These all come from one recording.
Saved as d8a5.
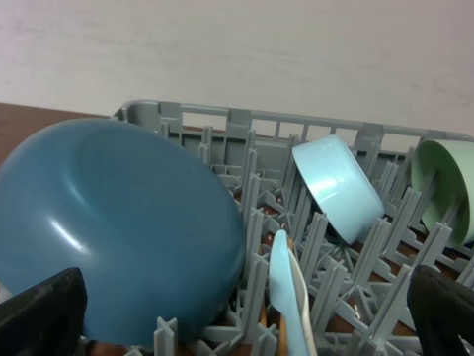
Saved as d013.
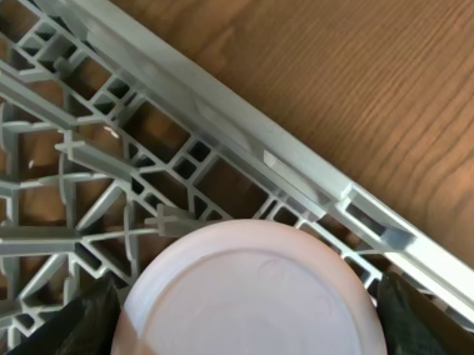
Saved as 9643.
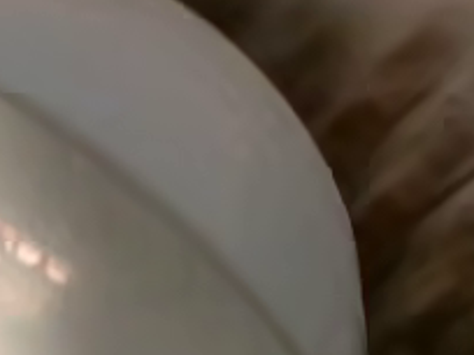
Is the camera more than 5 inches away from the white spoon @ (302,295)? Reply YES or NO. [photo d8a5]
YES
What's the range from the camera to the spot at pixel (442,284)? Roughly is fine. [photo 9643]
14 inches
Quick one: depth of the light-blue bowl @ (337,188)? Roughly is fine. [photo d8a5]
11 inches
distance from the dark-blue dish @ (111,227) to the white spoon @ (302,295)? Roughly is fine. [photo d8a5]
6 inches
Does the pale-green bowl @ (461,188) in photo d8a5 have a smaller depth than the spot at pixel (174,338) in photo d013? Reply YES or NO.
NO
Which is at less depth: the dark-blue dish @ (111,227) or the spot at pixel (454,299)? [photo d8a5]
the spot at pixel (454,299)
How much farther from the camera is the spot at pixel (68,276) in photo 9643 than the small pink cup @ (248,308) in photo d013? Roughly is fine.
2 inches
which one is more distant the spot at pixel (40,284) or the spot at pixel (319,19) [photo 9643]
the spot at pixel (319,19)
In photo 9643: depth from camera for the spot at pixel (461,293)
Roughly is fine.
14 inches
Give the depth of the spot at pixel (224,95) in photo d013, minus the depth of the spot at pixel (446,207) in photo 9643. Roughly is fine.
-8 inches
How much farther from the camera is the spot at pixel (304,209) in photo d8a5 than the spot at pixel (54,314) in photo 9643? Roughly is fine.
7 inches
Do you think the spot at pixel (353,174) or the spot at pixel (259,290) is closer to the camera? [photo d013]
the spot at pixel (259,290)
